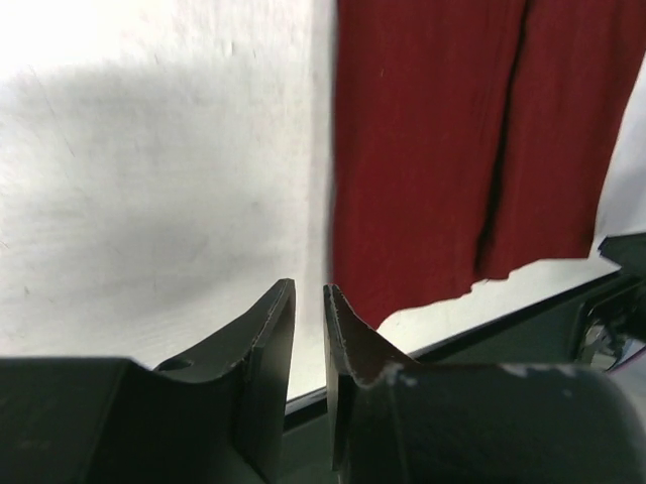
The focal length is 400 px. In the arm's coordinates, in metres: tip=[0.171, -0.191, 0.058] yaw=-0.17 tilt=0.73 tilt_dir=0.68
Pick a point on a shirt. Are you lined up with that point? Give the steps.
Shirt: at (424, 151)
Where the gripper would land, going straight down: (262, 254)
Gap right in the picture: about 0.089 m
Gap up in the picture: about 0.043 m
Picture right, in the arm's axes = (cos(yaw), sin(yaw)) = (cos(-0.17), sin(-0.17)) = (0.986, -0.169)
Picture up, in the arm's axes = (-sin(yaw), cos(yaw)) = (0.169, 0.986)
Move = gap right * picture right + gap up * picture up = 0.089 * (0.986, -0.169) + 0.043 * (0.169, 0.986) = (0.095, 0.027) m
Target = tip + move = (0.171, -0.191) + (0.095, 0.027) = (0.266, -0.164) m
Distance to move = sqrt(0.095^2 + 0.027^2) = 0.099 m
Lined up (within 0.02 m)? 0.099 >= 0.02, so no
